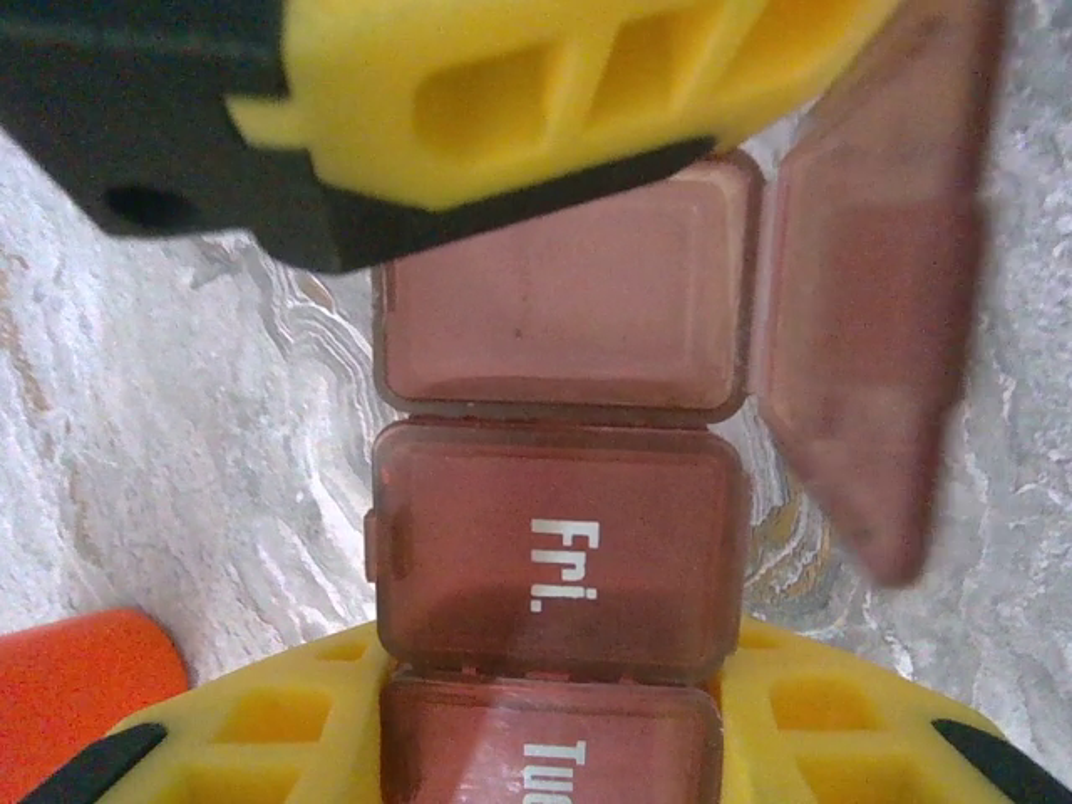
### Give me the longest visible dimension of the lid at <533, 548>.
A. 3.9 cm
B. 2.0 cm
A

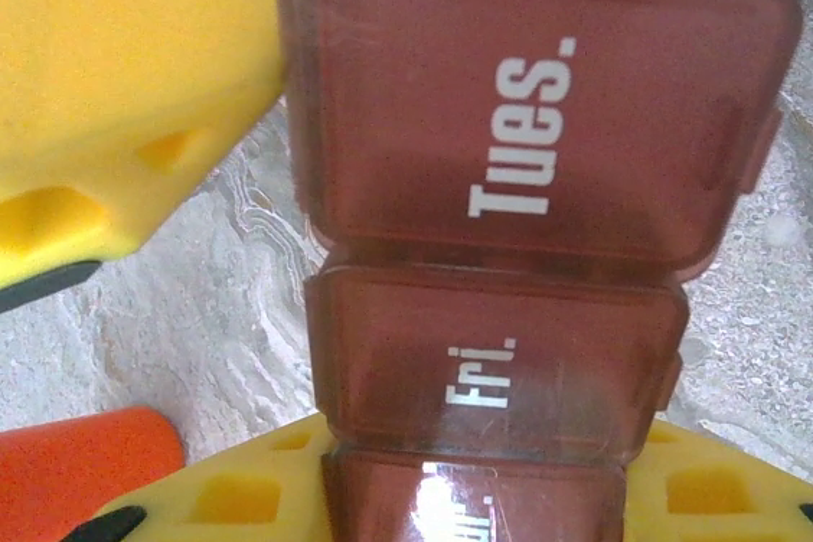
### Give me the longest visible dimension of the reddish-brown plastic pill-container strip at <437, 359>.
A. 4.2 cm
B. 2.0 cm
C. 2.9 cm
A

